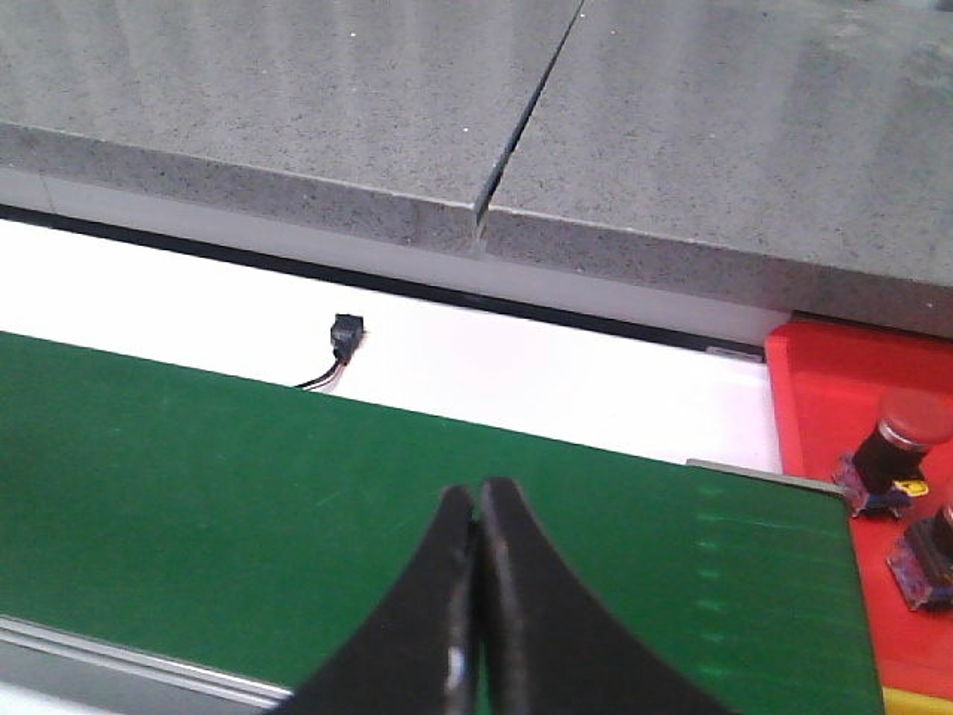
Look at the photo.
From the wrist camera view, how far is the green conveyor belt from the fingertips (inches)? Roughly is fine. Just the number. 10
